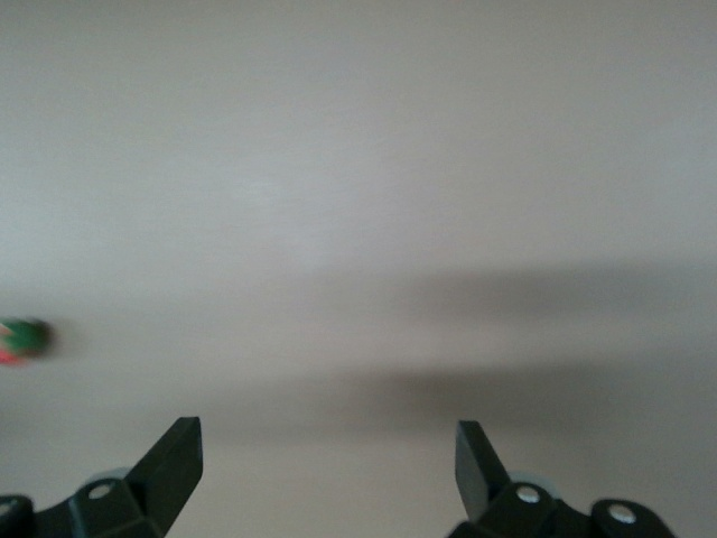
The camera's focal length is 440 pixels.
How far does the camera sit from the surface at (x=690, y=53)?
0.237 metres
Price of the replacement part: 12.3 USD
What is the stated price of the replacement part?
12.3 USD
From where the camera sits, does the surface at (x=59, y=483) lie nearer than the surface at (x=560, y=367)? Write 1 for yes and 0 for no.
0
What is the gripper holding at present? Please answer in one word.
Nothing
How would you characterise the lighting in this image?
The lighting is dim and soft, with diffuse shadows falling across the pale surface.
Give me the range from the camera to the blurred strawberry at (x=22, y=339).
0.306 metres
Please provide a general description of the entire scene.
The image shows a plain, pale surface with soft, blurry shadows across it. Two black gripper fingers with visible fasteners extend into view from the bottom, and a small, blurred green and red object is partly visible at the left edge.
